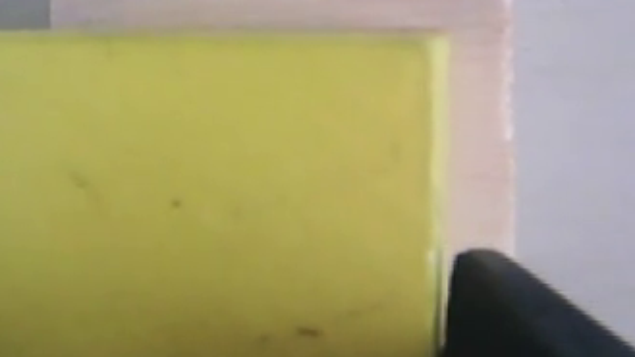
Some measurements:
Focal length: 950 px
Question: Euclidean distance, fingertips → the yellow cube at (x=184, y=224)? Round it.
Answer: 2 centimeters.

